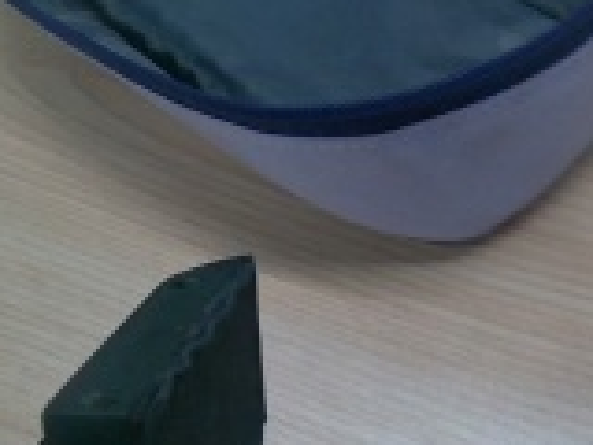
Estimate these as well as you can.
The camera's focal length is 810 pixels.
1. Which one is closer to the lens, pixel (153, 383) or the case seen at (316, 1), in this image?
Pixel (153, 383)
2. Please report the distance between the lens and pixel (164, 372).
7.6 cm
3. Roughly how far is the case seen at (316, 1) from pixel (461, 24) in the actual scene?
4.6 cm
4. What's the z-distance of pixel (120, 109) from the camera?
24.4 cm
5. Okay, pixel (209, 279) versus pixel (568, 428): which one's closer to the camera?
Pixel (209, 279)
6. What depth would a depth sensor at the camera report for pixel (461, 24)?
22.3 cm
7. Checking: how far is pixel (205, 146) from my camera right now?
22.7 cm
